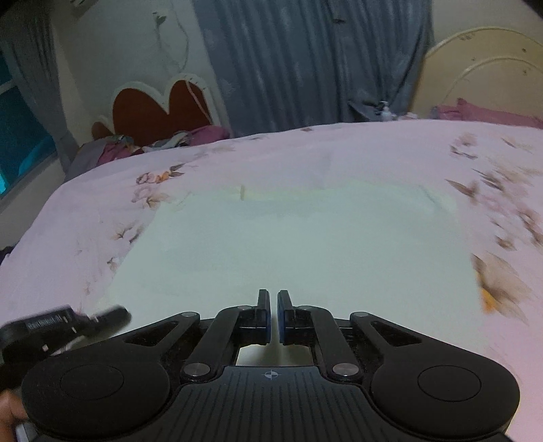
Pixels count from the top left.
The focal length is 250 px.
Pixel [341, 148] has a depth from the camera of 39.0 cm.
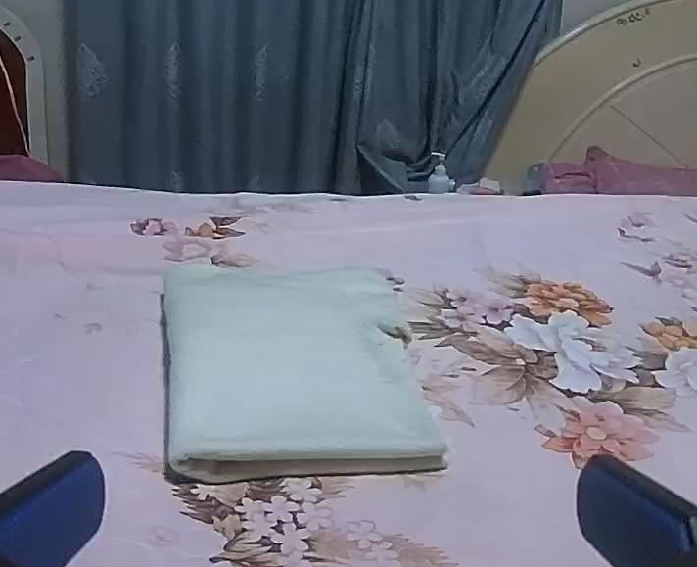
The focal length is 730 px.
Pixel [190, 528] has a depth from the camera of 40.1 cm.
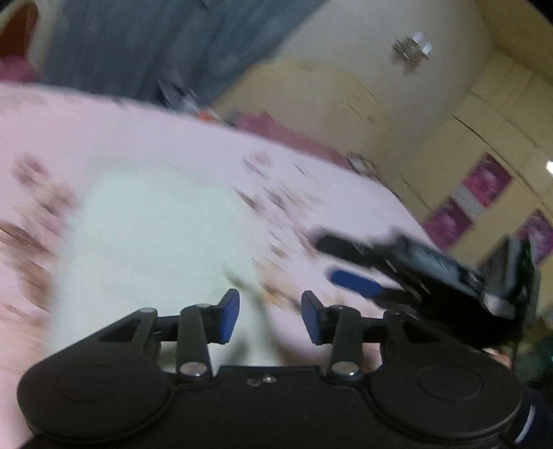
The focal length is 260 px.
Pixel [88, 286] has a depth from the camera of 16.8 cm.
